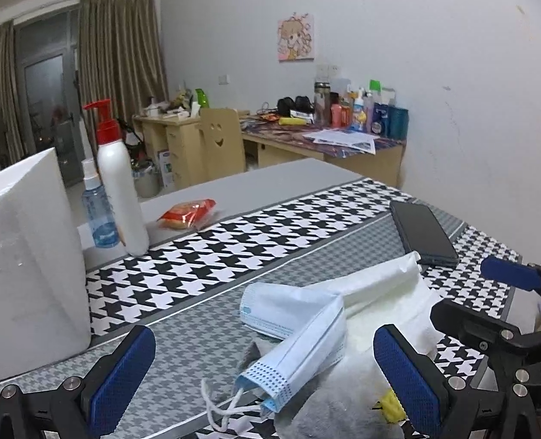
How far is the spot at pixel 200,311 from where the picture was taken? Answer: 23.1 centimeters
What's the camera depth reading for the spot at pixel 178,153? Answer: 183.5 centimeters
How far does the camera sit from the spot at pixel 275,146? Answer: 94.0 centimeters
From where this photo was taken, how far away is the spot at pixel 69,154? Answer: 279.7 centimeters
